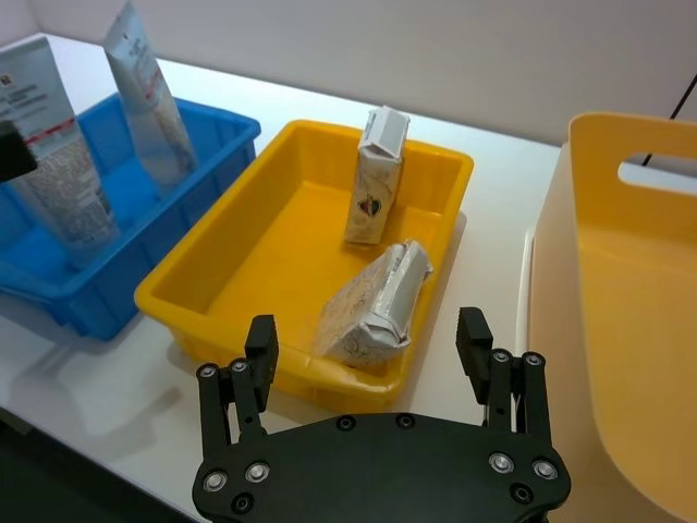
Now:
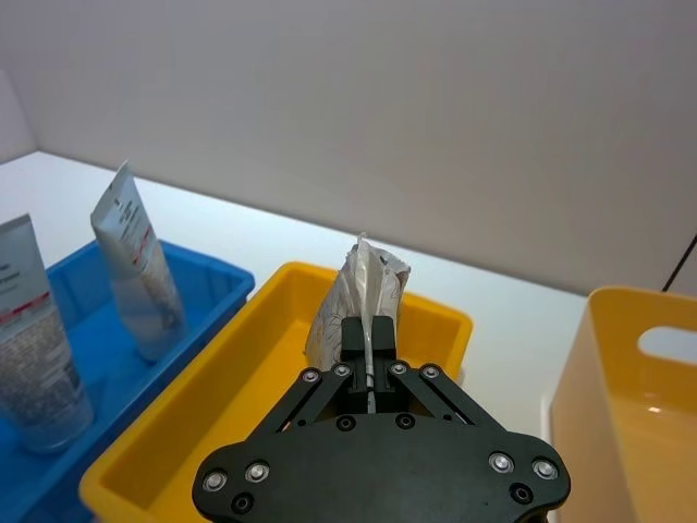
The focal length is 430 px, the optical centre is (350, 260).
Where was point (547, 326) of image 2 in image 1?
[540, 176]
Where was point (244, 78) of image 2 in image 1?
out of view
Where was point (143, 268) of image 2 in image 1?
[155, 105]
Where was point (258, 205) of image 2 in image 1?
[264, 77]
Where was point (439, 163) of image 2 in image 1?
[440, 16]
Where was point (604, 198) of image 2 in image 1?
[606, 42]
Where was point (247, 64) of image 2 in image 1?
out of view
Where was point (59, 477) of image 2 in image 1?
[103, 265]
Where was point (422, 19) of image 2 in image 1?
out of view
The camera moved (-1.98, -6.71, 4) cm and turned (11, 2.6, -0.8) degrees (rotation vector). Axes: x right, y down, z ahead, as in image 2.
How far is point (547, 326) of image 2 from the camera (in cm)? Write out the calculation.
In image 1: (540, 176)
Lens distortion: small
Without the rotation = (540, 176) rotated by (-11, -2.6, 0.8) degrees = (514, 263)
Parallax in y = 263 - 326 = -63 px
Pixels from centre = 263 - 260 = 3 px
Depth = (focal length * move down - pixels from centre * move ahead) / parallax = (430 * (-6.71) - 3 * 4) / (-63) = (-2885.3 - 12) / (-63) = -2897.3 / (-63) = 46.0 cm
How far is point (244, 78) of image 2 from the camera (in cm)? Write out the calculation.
In image 1: out of view, so can't triangulate
Estimated depth: about 51.4 cm
